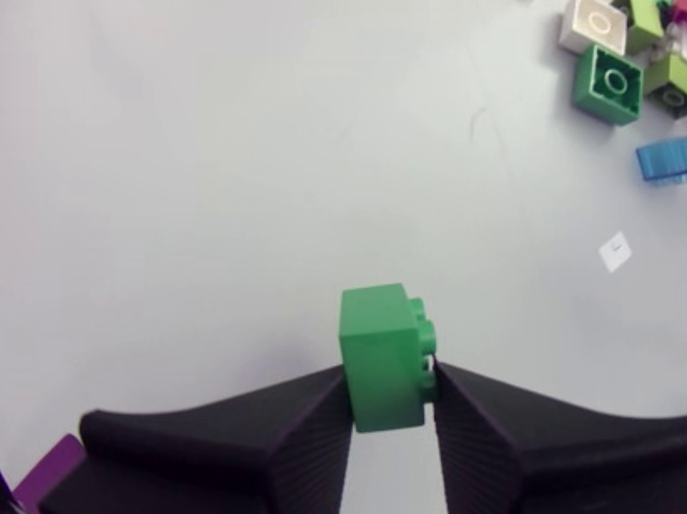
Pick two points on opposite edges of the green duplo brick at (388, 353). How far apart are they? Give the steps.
Physical span ≈ 4.2 cm
Opposite edges: (380, 286), (398, 428)
Span in the image = √((398 − 380)² + (428 − 286)²) = 143 px
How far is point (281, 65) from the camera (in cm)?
16.6
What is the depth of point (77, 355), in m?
0.180
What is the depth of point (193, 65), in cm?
16.5
